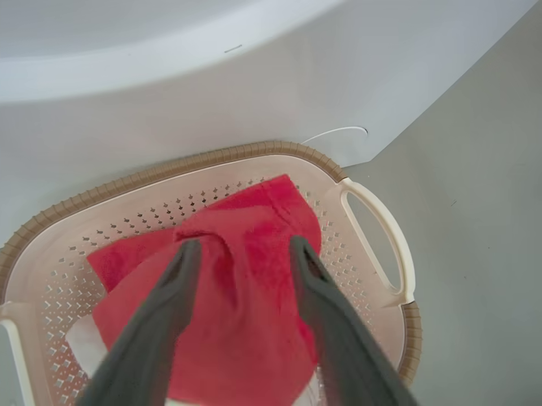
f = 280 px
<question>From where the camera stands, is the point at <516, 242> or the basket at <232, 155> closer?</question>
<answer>the basket at <232, 155></answer>
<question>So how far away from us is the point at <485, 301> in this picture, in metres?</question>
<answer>about 0.382 metres</answer>
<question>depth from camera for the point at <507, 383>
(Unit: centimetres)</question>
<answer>about 35.4 centimetres</answer>
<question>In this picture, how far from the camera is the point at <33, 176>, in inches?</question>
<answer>about 7.0 inches</answer>
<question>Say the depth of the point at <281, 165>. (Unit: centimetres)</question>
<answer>about 25.8 centimetres</answer>
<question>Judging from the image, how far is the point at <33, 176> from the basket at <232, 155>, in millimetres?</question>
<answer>about 145 millimetres</answer>
